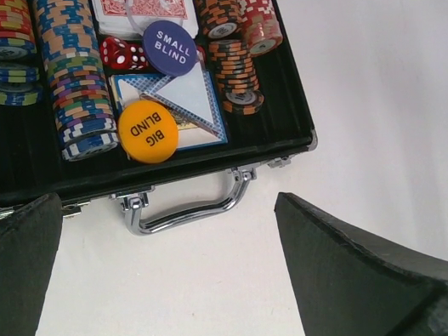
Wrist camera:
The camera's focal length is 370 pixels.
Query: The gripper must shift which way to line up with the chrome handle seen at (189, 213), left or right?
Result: Pretty sure it's right.
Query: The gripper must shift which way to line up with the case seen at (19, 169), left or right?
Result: Pretty sure it's left.
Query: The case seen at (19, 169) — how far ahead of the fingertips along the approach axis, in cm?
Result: Roughly 6.8 cm.
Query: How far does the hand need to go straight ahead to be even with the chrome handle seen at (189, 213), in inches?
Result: It's 3.1 in.
